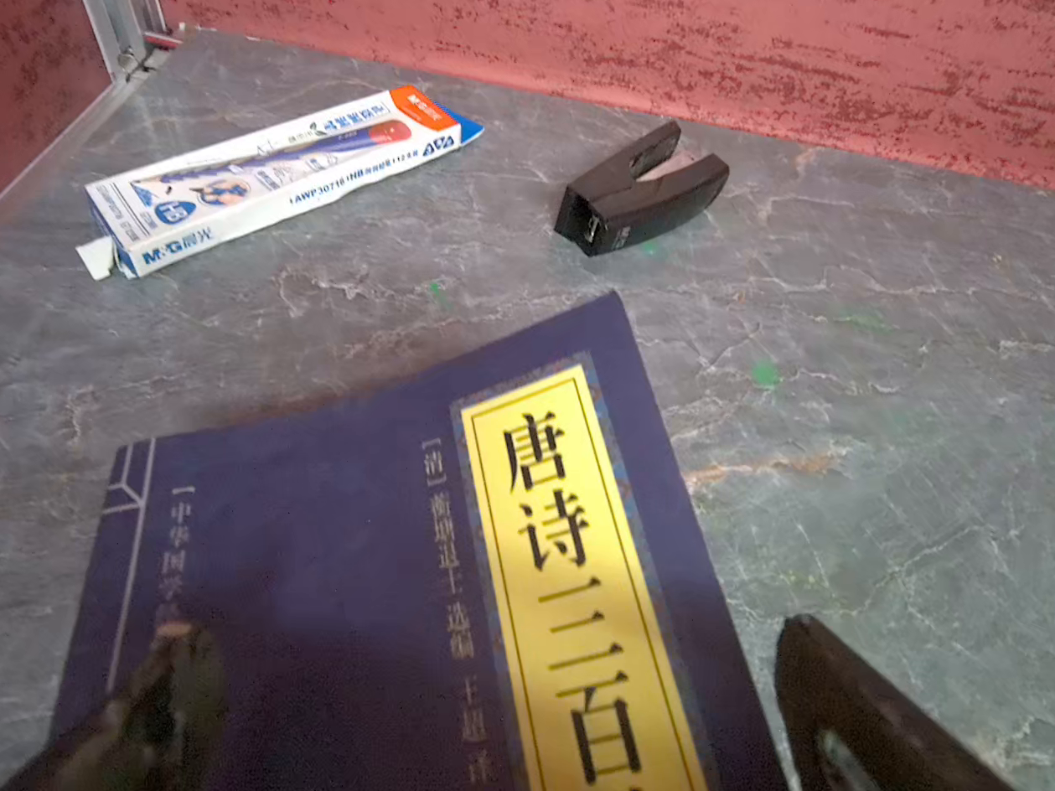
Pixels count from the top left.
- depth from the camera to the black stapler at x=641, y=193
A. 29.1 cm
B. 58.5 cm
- A
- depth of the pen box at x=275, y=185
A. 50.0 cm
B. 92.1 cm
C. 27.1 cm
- C
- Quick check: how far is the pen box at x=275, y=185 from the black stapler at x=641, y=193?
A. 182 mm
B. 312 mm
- A
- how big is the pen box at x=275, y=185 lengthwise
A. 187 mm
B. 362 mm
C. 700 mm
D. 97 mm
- A
